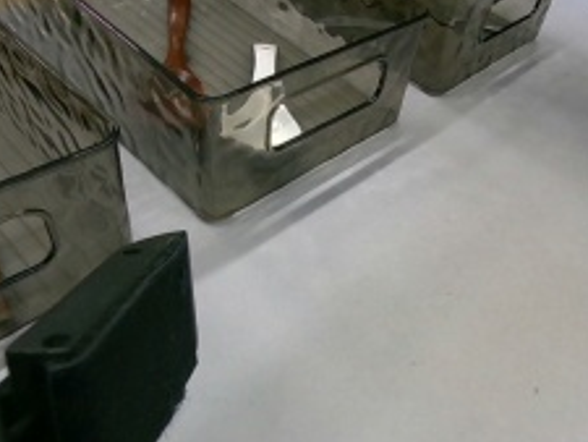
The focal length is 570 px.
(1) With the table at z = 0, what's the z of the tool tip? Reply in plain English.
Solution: The drop is 0.134 metres.
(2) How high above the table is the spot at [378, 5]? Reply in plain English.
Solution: Its height is 0.063 metres.
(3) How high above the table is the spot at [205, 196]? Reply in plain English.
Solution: It's 0.019 metres up.
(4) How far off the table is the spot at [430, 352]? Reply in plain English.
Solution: Its height is 0.000 metres.
